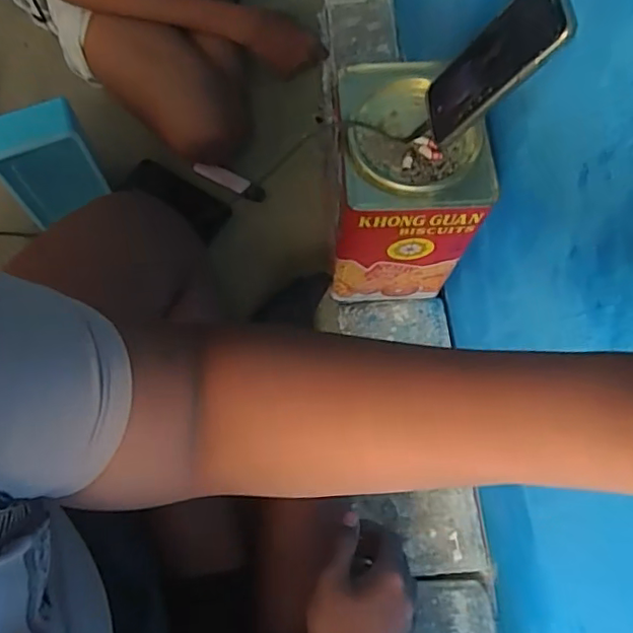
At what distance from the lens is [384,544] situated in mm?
530

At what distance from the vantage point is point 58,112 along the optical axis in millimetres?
671

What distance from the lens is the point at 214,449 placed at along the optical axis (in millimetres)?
315

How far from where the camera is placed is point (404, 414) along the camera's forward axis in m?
0.287

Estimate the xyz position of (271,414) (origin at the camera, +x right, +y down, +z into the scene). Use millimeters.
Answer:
(-24, 52, 306)

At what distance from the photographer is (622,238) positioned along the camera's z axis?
391 millimetres

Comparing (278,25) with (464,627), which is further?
(278,25)

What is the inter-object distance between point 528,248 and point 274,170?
15.93 inches

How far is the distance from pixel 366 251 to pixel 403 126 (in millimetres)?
131

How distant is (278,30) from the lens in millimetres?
808

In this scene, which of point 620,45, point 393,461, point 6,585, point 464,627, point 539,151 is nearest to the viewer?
point 6,585

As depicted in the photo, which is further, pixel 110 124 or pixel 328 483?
pixel 110 124

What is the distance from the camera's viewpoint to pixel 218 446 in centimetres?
31.3

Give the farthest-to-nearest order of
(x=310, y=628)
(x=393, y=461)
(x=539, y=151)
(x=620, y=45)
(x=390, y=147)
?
(x=390, y=147) > (x=539, y=151) > (x=310, y=628) > (x=620, y=45) > (x=393, y=461)

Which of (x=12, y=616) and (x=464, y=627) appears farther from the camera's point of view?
(x=464, y=627)

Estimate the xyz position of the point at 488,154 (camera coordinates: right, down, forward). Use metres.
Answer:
(0.163, -0.155, 0.566)

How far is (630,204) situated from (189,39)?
0.637 metres

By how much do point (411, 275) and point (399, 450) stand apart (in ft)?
1.381

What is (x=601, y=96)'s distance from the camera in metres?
0.411

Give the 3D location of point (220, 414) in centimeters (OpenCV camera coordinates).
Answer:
(-5.2, 5.3, 30.9)

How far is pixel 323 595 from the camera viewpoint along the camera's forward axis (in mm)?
464

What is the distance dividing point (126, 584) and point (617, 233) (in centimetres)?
45.3

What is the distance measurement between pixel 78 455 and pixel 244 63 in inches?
26.91
